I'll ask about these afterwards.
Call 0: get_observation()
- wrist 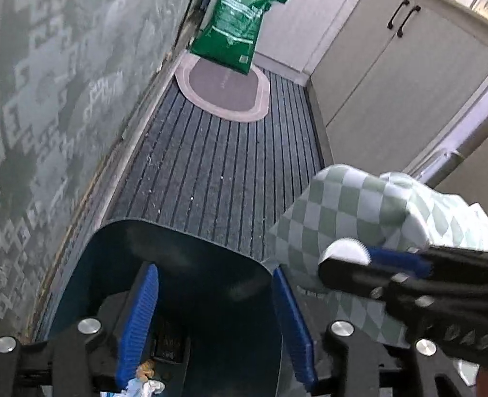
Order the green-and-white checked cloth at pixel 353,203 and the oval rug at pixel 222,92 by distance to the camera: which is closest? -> green-and-white checked cloth
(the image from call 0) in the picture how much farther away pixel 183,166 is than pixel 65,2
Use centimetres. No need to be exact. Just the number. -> 61
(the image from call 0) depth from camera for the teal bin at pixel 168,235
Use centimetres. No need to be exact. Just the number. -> 31
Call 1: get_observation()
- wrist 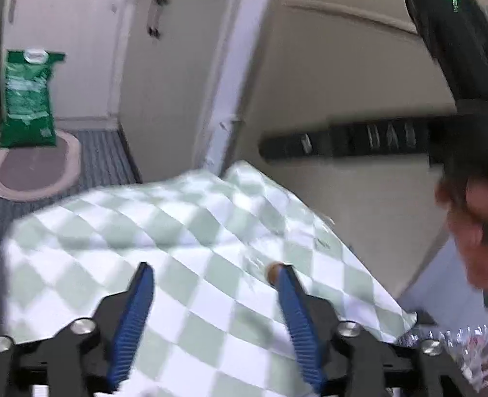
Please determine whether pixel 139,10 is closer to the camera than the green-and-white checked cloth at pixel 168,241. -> No
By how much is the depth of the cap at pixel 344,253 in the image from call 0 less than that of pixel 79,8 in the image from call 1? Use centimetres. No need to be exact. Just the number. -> 74
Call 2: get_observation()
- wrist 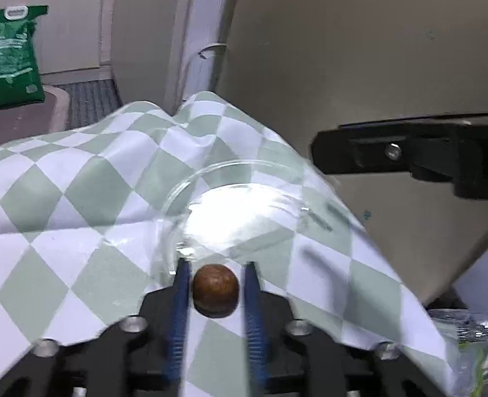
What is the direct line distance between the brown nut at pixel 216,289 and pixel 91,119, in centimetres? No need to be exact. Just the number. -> 103
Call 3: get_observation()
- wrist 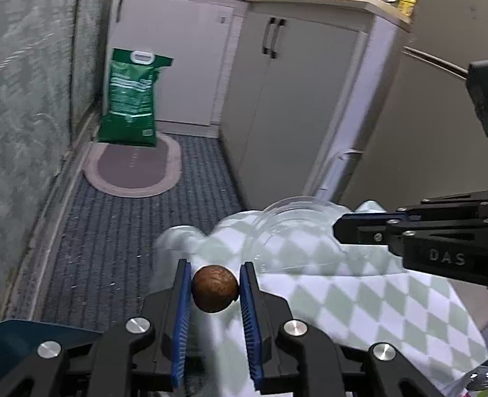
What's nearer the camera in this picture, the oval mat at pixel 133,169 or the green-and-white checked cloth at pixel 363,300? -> green-and-white checked cloth
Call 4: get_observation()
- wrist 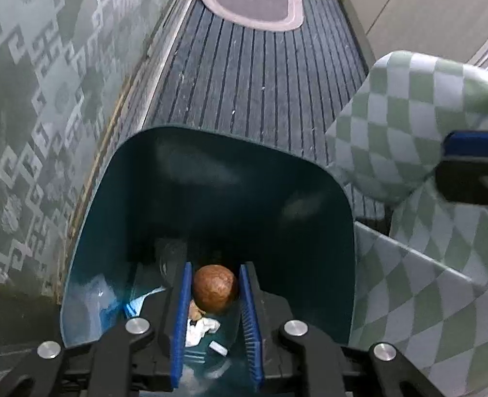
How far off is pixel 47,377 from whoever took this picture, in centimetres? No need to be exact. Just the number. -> 5
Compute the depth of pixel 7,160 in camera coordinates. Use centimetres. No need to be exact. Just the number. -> 15
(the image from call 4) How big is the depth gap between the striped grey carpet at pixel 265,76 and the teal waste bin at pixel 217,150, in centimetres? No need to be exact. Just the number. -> 45
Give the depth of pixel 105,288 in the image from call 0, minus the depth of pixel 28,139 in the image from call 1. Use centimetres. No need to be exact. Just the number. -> -60
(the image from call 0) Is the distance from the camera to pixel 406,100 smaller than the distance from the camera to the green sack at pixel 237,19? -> Yes
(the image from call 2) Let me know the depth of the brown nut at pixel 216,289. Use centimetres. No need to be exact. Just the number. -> 11
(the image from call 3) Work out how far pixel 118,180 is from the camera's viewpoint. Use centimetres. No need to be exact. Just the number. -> 101
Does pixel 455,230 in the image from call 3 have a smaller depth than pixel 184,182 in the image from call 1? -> Yes
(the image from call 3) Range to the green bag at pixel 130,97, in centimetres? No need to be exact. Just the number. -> 115
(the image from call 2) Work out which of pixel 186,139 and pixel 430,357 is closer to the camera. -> pixel 430,357
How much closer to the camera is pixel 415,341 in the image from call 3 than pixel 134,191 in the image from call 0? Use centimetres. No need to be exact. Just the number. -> 43
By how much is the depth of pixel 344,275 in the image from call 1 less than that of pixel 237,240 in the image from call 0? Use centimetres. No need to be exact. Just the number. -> 45
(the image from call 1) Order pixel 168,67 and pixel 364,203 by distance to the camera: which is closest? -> pixel 364,203
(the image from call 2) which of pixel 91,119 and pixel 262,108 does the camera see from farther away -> pixel 91,119
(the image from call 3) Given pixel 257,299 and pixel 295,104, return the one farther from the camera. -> pixel 295,104
